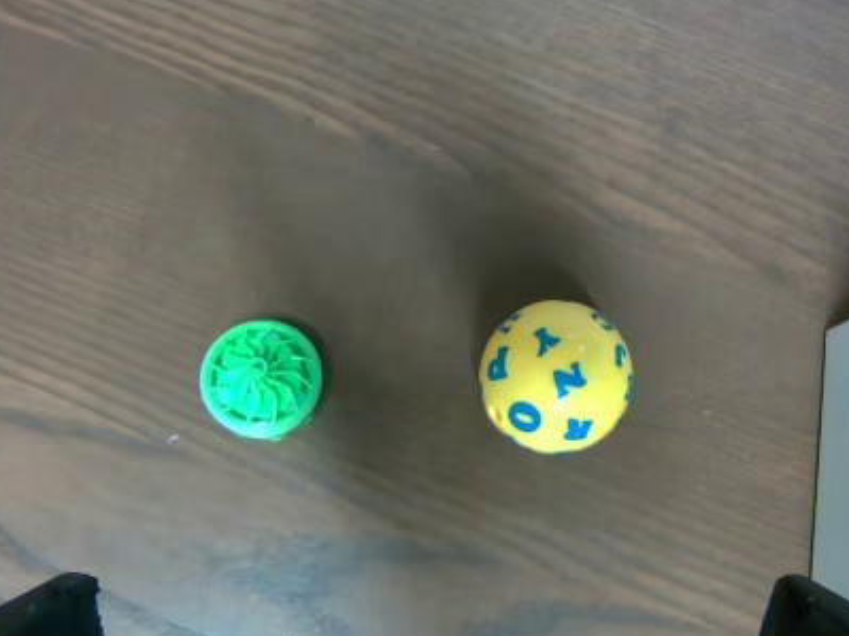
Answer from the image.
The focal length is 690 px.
How should the gripper move laterally to line up with the green ridged toy: to the right or to the left?
[a] left
[b] right
[a] left
Would moving the yellow ball left or right bring it to the horizontal centre of the image?
[a] left
[b] right
[a] left
Does pushing the gripper 32 centimeters ahead make its fingertips overshoot the yellow ball?
[a] Yes
[b] No
[a] Yes
If the gripper moves 40 centimeters straight forward, do its fingertips overshoot the position level with the green ridged toy?
[a] No
[b] Yes
[b] Yes
